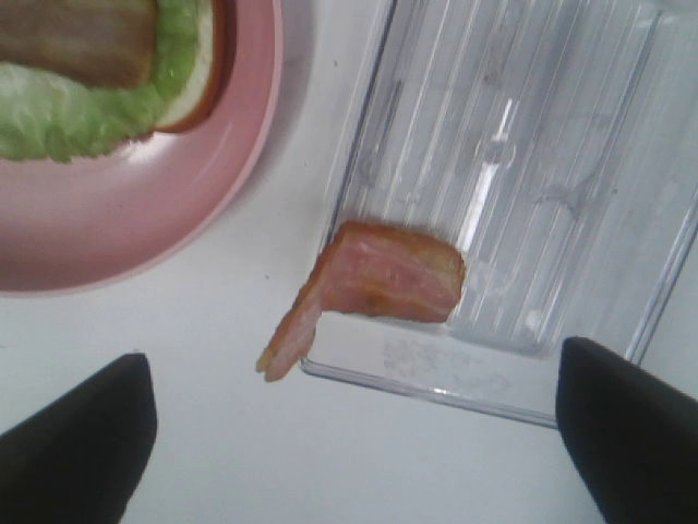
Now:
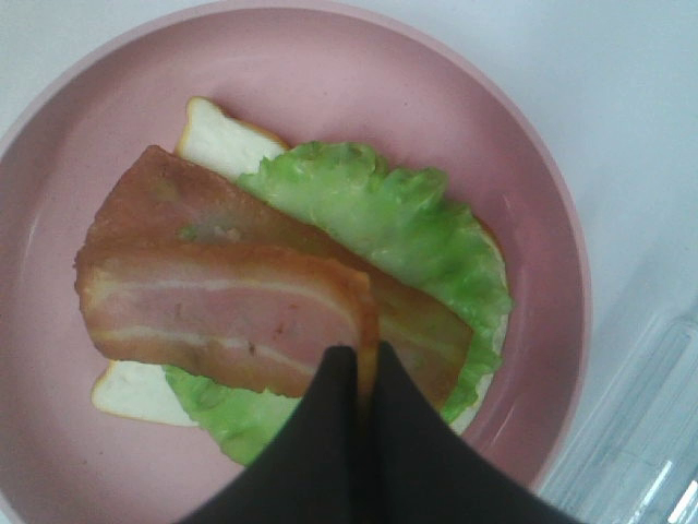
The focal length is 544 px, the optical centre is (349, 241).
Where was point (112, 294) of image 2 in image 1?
out of view
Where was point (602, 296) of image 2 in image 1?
out of view
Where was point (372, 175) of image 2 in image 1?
out of view
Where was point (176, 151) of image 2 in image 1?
out of view
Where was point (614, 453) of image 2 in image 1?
[400, 78]
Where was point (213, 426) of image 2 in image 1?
out of view
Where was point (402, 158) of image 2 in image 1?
out of view
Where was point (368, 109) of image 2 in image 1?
out of view
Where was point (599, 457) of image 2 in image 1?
[385, 87]
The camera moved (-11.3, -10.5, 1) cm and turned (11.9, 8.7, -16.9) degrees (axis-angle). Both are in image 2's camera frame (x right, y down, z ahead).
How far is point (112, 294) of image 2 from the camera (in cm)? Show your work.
Same point in image 1: out of view, so can't triangulate
Depth by eye: about 15.3 cm
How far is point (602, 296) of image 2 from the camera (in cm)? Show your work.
Same point in image 1: out of view, so can't triangulate
Depth by eye: about 22.3 cm
